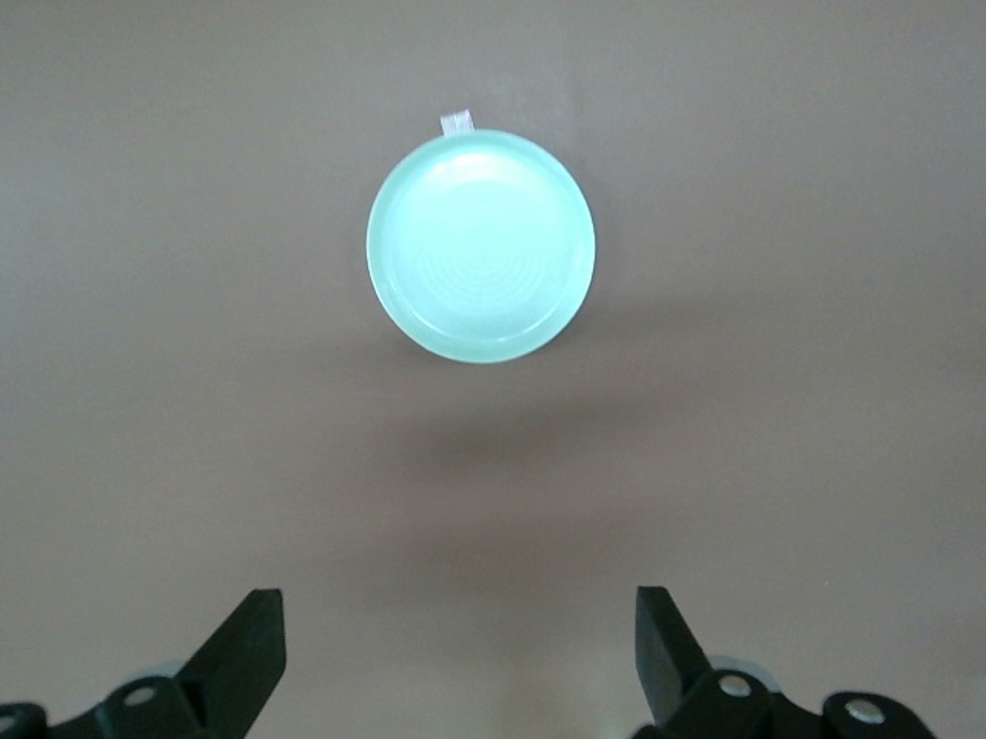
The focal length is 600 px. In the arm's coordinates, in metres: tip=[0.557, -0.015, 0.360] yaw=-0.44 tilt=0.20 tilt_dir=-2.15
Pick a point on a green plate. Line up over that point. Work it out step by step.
Green plate: pixel (481, 237)
Spot straight below the gripper: (497, 328)
Offset right in the image ≈ -0.013 m
Offset up in the image ≈ 0.076 m
Image right, in the arm's axes = (cos(yaw), sin(yaw)) = (cos(-0.44), sin(-0.44)) = (0.905, -0.426)
Image up, in the arm's axes = (-sin(yaw), cos(yaw)) = (0.426, 0.905)
Move = offset right × image right + offset up × image up = -0.013 × (0.905, -0.426) + 0.076 × (0.426, 0.905) = (0.021, 0.074) m
Goal = tip + move = (0.557, -0.015) + (0.021, 0.074) = (0.578, 0.059) m
Distance to move = √(0.021² + 0.074²) = 0.077 m
Lined up to begin with (within 0.02 m)? 0.077 ≥ 0.02, so no
